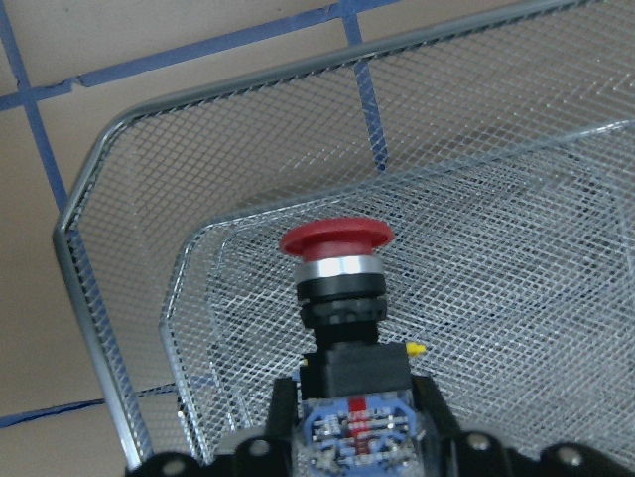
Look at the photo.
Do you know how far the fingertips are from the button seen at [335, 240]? Around 5.9 cm
